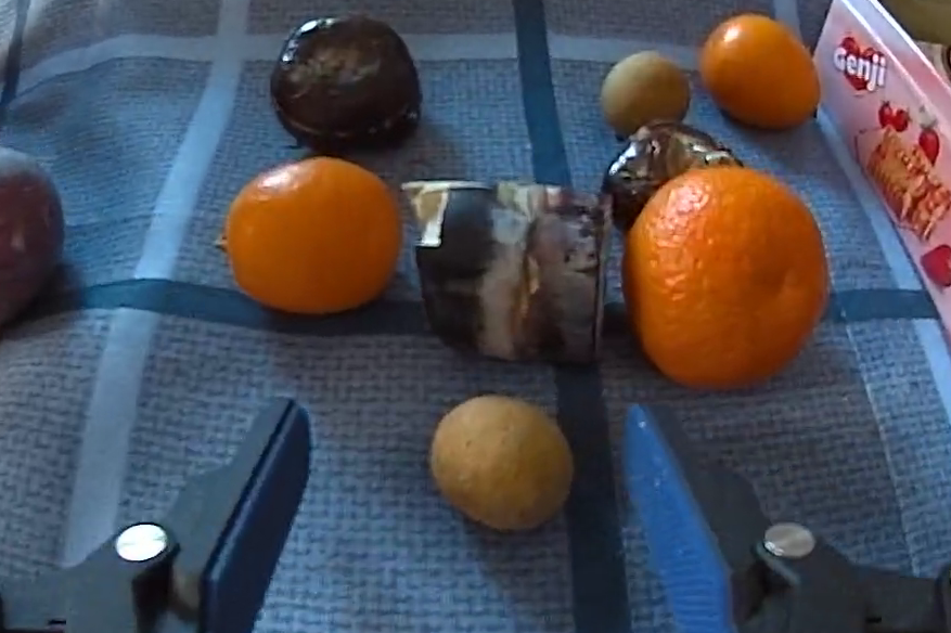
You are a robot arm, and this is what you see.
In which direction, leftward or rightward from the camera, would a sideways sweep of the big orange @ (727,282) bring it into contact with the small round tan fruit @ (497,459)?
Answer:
leftward
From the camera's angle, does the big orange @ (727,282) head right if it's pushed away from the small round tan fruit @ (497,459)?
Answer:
yes
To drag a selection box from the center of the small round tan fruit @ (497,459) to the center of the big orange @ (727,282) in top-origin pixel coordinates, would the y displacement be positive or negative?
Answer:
negative
